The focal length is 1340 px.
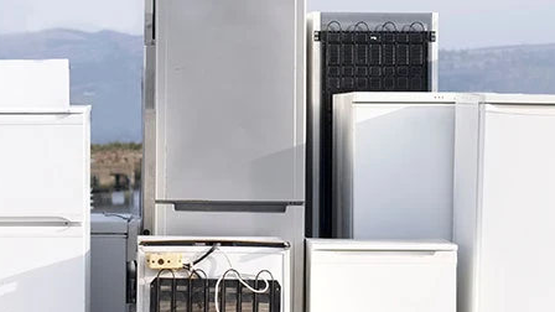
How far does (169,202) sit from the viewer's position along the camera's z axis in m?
7.05

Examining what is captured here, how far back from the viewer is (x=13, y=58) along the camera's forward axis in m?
7.56

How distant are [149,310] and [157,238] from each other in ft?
1.40

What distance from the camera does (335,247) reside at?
6.78m

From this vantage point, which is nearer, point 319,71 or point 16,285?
point 16,285

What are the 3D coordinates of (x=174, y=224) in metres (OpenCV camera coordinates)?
(-0.55, 0.36, 7.06)

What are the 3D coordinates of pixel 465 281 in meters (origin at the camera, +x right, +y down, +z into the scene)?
(0.96, 0.65, 6.99)

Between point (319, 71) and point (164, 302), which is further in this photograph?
point (319, 71)

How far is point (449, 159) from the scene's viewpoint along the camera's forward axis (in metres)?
7.33

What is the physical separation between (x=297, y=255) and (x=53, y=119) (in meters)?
1.49

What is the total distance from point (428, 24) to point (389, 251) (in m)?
1.90

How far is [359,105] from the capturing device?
7.24 meters

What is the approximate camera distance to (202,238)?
22.3ft

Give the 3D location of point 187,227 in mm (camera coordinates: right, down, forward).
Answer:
(-475, 377, 7069)

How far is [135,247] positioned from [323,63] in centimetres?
154

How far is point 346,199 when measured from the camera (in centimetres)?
748

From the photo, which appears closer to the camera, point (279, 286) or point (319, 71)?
point (279, 286)

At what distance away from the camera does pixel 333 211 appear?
7.82 metres

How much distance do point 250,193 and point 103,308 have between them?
4.41 feet

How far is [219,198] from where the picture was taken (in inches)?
277

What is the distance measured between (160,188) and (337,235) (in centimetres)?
123
